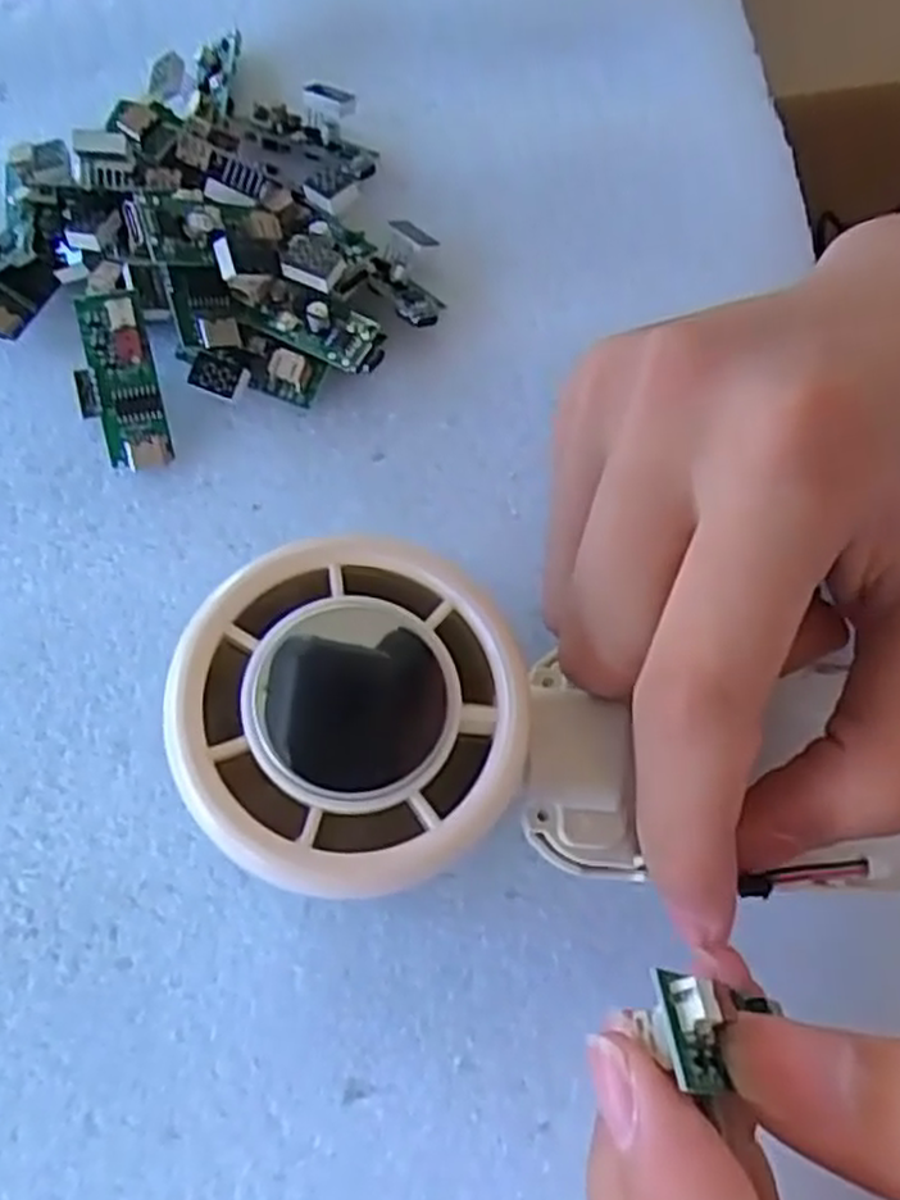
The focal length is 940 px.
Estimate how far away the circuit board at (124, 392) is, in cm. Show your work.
Edge pixels: (97, 294), (137, 470)
Physical span ~ 4.1 cm
Span in the image = sqrt((137 - 97)**2 + (470 - 294)**2) = 180 px
Distance from the camera = focal length * physical span / span in the image = 940 * 4.1 / 180 = 21.4 cm
